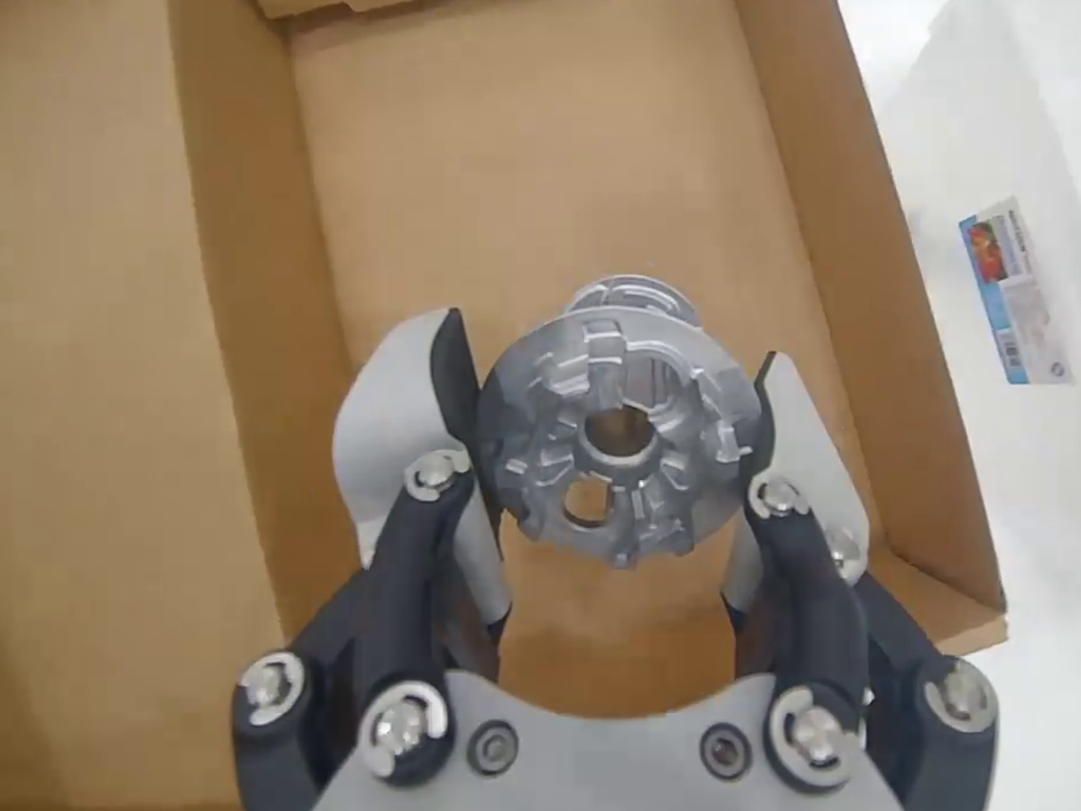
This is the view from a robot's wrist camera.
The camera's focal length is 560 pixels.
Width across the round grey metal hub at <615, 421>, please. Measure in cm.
5.6 centimeters
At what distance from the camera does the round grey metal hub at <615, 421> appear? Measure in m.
0.119 meters
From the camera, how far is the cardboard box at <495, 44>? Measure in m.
0.251 meters
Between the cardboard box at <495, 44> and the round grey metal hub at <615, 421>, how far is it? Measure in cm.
21.1 centimeters
